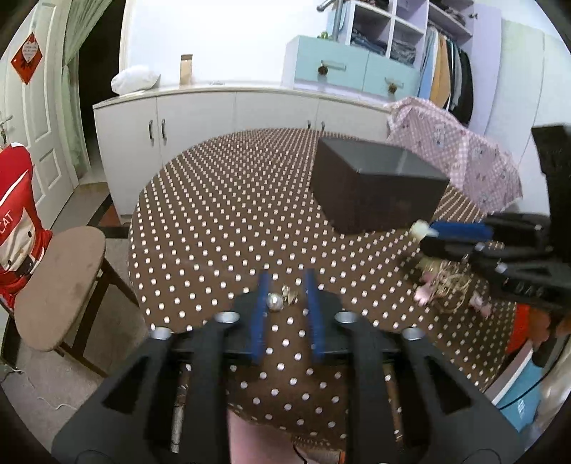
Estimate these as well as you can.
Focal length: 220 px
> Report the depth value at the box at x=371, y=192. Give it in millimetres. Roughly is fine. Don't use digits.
One hundred seventy-nine millimetres
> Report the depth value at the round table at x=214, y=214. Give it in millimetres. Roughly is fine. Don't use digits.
Two hundred five millimetres
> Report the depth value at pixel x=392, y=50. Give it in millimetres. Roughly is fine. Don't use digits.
Eight hundred forty-eight millimetres
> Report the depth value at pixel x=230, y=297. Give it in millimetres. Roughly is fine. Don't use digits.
One hundred thirty-eight millimetres
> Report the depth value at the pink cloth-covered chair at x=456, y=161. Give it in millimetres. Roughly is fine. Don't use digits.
Six hundred fifty-two millimetres
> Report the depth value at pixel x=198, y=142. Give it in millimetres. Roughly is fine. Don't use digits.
Nine hundred twenty-one millimetres
